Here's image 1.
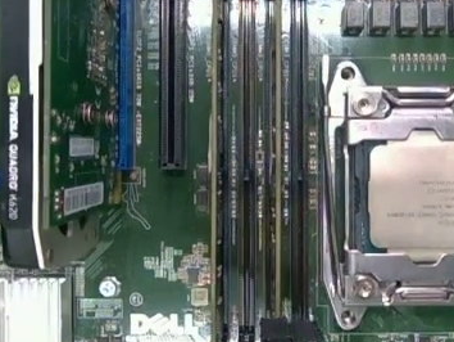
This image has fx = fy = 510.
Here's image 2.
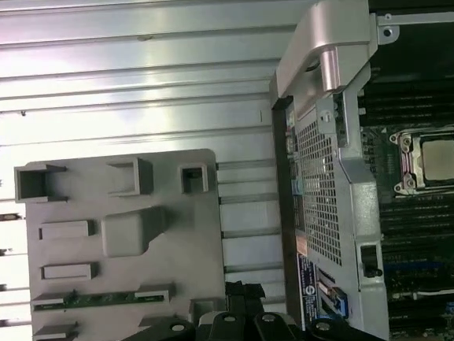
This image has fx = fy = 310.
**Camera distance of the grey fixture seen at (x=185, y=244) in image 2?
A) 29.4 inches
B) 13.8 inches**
B

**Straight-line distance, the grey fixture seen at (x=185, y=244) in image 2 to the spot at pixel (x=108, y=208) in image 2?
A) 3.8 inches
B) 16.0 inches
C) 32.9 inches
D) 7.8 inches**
A

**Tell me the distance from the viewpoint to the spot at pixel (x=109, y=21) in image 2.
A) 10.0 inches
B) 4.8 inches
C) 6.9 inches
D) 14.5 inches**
D

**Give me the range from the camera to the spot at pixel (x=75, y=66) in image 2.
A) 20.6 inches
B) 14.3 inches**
B

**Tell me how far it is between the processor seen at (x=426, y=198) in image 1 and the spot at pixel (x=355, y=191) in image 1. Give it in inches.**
1.0 inches.

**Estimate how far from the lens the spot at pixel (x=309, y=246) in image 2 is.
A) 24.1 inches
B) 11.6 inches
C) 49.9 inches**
B

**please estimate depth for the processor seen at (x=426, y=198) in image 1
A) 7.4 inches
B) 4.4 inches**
A

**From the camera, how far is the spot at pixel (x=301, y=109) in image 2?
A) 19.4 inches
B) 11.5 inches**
B

